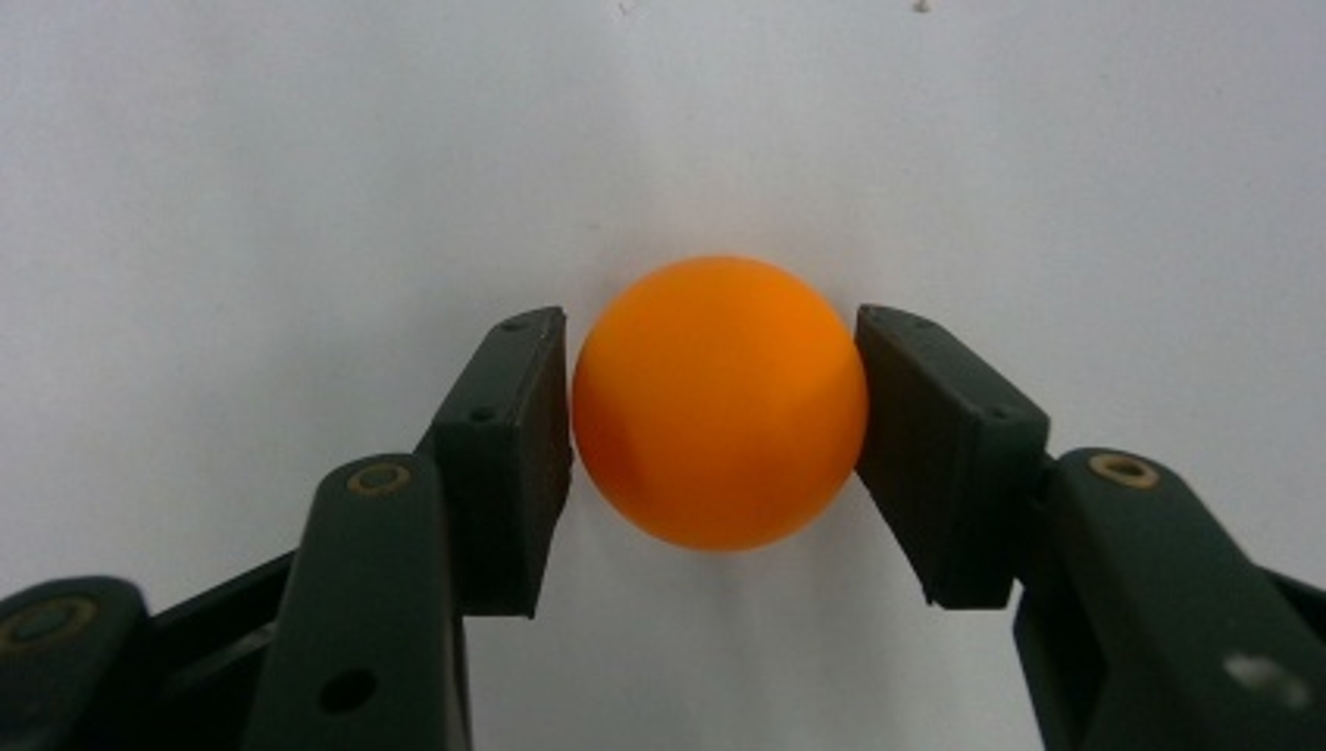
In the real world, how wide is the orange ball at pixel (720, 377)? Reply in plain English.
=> Roughly 3.6cm.
